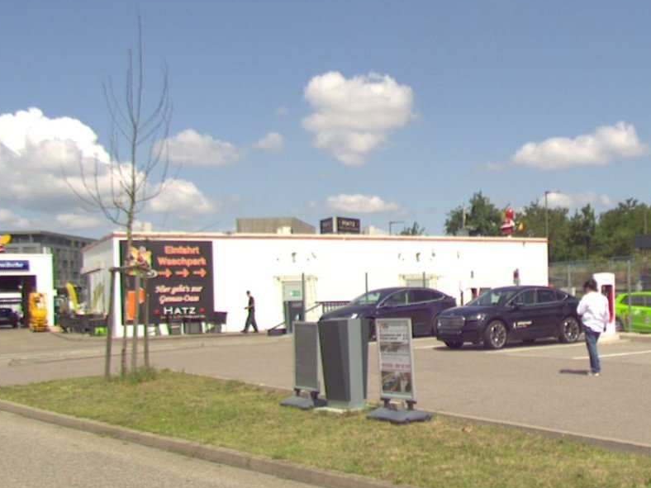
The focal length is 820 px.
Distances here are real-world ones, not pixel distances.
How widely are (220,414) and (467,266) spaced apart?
3355 centimetres

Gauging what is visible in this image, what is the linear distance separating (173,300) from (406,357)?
29.7 metres

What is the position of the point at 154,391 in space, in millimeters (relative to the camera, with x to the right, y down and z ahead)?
(-2833, 2439, 14374)

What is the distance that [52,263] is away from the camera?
54604 mm

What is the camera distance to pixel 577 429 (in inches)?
341

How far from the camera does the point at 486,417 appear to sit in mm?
9891

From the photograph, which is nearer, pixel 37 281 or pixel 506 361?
pixel 506 361

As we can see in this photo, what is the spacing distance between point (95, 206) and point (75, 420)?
4036 millimetres

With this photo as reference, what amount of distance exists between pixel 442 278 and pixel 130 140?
29.8 m

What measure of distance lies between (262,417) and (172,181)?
540 centimetres

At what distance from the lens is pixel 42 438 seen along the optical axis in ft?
35.7

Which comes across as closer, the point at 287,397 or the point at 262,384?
the point at 287,397

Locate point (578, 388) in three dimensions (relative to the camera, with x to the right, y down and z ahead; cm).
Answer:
(405, 225, 1268)

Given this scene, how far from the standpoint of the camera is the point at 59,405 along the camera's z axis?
1330cm

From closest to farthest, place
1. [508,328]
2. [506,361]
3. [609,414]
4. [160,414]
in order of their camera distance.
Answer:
[609,414] < [160,414] < [506,361] < [508,328]

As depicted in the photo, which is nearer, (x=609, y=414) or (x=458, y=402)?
(x=609, y=414)

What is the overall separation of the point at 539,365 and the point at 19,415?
9.84 m

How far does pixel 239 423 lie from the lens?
1033 cm

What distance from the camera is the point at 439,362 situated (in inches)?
761

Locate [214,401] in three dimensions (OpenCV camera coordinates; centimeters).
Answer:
(-167, 237, 1299)

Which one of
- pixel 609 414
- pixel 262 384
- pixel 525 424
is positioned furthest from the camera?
pixel 262 384

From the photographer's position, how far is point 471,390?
13166mm

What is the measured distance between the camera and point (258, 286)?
129ft
